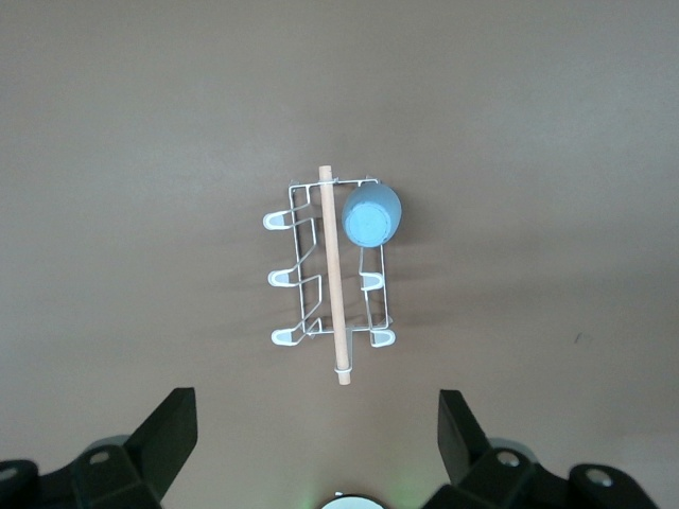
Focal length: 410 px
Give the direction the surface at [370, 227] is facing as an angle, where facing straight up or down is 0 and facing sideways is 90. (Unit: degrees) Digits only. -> 9
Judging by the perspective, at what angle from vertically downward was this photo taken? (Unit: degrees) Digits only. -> 9
